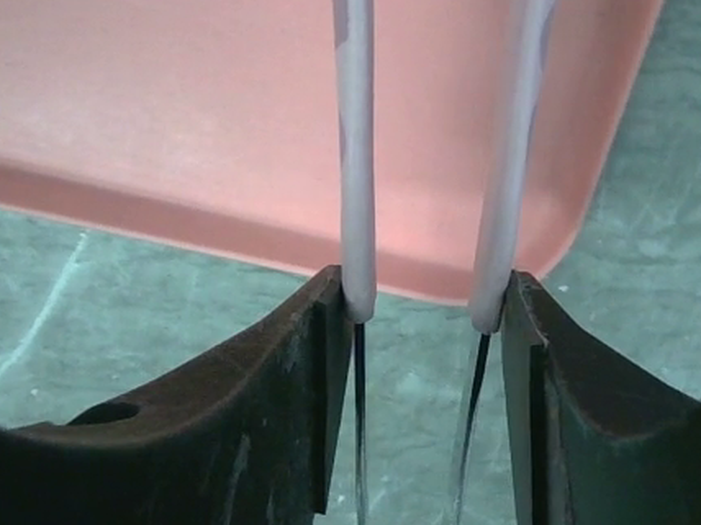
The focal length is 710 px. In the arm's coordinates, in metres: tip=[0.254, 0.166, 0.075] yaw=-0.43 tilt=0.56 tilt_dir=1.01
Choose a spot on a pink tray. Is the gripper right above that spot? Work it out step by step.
Pink tray: at (41, 13)
Spot straight below the gripper: (421, 188)
Gap right in the image ≈ -0.098 m
Gap up in the image ≈ 0.052 m
Image right, in the arm's axes = (cos(yaw), sin(yaw)) = (cos(-0.43), sin(-0.43)) = (0.909, -0.417)
Image up, in the arm's axes = (-sin(yaw), cos(yaw)) = (0.417, 0.909)
Move = gap right × image right + gap up × image up = -0.098 × (0.909, -0.417) + 0.052 × (0.417, 0.909) = (-0.067, 0.088) m
Goal = tip + move = (0.254, 0.166) + (-0.067, 0.088) = (0.187, 0.254) m
Distance to move = √((-0.067)² + 0.088²) = 0.111 m
Lined up (within 0.02 m)? 0.111 ≥ 0.02, so no
